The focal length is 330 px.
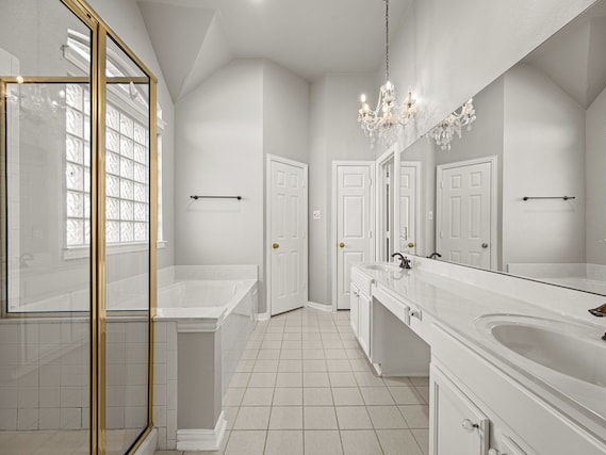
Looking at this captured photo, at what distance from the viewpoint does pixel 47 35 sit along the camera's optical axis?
3.40 feet

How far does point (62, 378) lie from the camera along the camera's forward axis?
1090 millimetres

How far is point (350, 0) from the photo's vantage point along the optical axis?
3.13 metres

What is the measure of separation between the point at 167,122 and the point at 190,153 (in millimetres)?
433

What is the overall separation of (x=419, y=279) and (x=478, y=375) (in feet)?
4.42

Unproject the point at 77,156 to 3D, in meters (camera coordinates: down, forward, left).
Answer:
(-0.25, 1.16, 0.80)

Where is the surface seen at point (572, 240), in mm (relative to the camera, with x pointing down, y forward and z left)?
(46, 1168, -971)

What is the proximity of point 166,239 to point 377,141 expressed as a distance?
2.93 metres

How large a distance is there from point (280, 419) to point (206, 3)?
361 cm

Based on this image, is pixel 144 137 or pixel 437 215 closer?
pixel 144 137

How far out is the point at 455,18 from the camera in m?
2.13

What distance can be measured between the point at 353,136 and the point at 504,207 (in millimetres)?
3223

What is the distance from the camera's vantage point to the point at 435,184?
2.30 m

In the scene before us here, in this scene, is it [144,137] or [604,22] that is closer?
[604,22]

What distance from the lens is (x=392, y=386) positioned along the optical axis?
2327mm

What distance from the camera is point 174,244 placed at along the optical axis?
13.1 ft

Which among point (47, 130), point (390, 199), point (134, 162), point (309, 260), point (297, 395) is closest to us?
point (47, 130)

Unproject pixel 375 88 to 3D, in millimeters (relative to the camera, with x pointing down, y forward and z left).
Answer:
(-1912, 4500, -1001)

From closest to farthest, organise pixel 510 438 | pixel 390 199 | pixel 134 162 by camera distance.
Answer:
1. pixel 510 438
2. pixel 134 162
3. pixel 390 199

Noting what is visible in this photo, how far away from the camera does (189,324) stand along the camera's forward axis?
165cm

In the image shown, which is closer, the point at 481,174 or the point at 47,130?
the point at 47,130

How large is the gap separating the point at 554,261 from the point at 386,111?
2.25m

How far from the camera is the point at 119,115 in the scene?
1481mm
